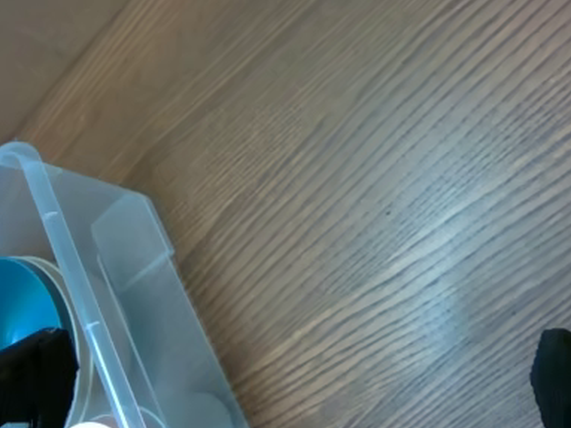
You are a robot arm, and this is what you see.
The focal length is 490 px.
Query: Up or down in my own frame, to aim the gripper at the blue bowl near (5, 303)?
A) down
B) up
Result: A
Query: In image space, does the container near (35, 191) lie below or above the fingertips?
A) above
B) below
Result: A
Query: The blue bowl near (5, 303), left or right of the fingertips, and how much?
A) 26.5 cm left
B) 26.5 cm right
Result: A
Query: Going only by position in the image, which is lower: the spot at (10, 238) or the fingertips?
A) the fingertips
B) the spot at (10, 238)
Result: A
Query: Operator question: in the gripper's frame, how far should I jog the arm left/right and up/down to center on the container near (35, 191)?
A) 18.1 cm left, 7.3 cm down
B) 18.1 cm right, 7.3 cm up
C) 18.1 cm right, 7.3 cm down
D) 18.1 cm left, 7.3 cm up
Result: A
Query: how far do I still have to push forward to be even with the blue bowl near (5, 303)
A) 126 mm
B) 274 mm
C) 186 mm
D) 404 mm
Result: B
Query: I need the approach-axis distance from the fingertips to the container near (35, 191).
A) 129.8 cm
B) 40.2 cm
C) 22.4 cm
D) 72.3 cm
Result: C
